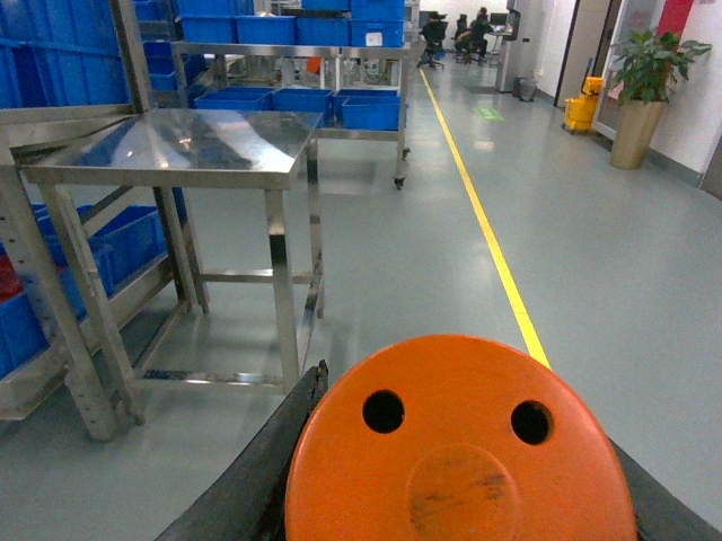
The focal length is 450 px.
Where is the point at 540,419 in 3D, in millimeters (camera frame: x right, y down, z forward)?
(25, 21, 67)

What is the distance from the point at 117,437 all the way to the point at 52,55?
3.388 feet

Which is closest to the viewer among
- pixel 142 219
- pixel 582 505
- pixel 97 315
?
pixel 582 505

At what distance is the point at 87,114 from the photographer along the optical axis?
1216mm

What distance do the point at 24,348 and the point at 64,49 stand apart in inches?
29.85

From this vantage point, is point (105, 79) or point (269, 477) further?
point (105, 79)

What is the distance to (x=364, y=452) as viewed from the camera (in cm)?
6.5

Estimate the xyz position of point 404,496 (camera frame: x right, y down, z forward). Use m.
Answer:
(0.005, 0.030, 0.063)

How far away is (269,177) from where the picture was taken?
92.0cm

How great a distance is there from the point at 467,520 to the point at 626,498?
22 mm

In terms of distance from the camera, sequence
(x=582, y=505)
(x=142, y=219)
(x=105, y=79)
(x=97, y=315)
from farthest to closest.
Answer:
(x=142, y=219) → (x=105, y=79) → (x=97, y=315) → (x=582, y=505)

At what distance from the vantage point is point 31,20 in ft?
3.497

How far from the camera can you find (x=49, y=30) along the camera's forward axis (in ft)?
3.627

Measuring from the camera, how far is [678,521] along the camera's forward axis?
6.4cm

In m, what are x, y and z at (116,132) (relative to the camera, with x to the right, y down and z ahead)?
(-0.656, -0.386, 1.171)

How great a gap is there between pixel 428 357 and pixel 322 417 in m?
0.018

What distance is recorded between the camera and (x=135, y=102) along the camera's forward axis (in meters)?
1.385

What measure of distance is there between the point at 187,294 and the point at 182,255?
0.181m

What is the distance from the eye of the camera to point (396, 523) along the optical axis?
0.203 feet

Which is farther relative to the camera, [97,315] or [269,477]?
[97,315]

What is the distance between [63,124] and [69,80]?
8.30 inches

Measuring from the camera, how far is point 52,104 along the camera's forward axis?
45.10 inches

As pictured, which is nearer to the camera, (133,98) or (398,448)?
(398,448)
